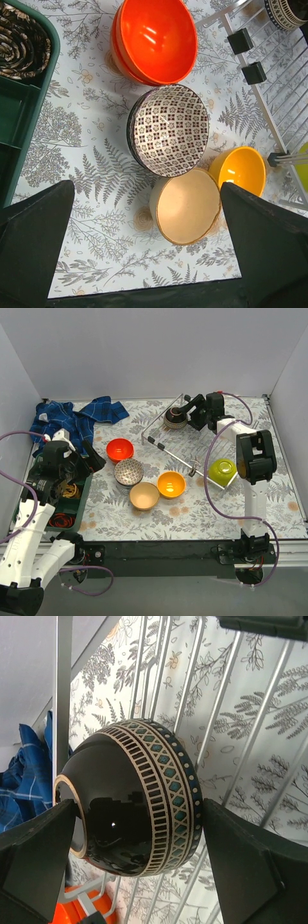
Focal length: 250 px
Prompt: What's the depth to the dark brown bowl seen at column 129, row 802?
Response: About 13 centimetres.

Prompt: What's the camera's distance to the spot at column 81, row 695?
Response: About 34 centimetres.

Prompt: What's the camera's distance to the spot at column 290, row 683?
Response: About 14 centimetres.

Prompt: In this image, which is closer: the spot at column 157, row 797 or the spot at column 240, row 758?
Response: The spot at column 157, row 797.

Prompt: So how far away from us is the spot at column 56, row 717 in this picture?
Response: About 17 centimetres.

